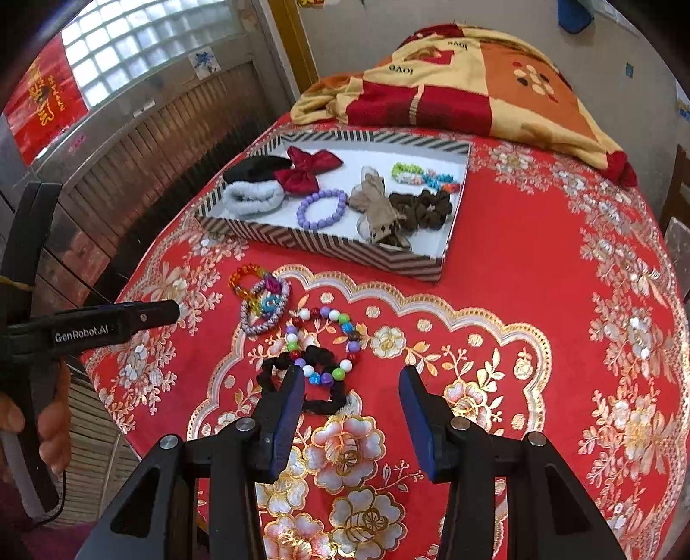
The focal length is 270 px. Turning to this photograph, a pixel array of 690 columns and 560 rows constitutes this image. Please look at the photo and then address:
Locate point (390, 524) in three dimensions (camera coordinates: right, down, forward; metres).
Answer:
(0.031, 0.154, 0.139)

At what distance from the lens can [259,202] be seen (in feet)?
1.025

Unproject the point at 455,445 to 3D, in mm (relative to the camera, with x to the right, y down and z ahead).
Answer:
(34, 44, 70)

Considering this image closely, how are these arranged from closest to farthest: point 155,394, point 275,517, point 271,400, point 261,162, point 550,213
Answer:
point 271,400
point 275,517
point 155,394
point 550,213
point 261,162

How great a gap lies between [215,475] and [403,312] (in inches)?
7.53

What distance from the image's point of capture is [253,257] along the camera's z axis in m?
0.293

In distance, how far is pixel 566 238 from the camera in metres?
0.226

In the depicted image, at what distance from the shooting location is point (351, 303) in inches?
9.30

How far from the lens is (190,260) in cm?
32.2

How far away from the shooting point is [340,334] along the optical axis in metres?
0.224

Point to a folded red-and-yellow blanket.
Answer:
(466, 82)

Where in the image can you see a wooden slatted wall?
(142, 129)

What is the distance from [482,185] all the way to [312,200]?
0.736 feet

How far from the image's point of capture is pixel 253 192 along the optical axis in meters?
0.307

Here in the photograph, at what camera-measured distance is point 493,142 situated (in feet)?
1.136

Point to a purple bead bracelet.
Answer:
[322, 208]

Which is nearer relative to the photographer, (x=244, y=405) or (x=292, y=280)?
(x=244, y=405)

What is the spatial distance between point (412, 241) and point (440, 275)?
2.34 inches

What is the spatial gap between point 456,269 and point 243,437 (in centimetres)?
22.4

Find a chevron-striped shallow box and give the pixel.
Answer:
(327, 248)

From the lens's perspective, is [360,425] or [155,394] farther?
[155,394]
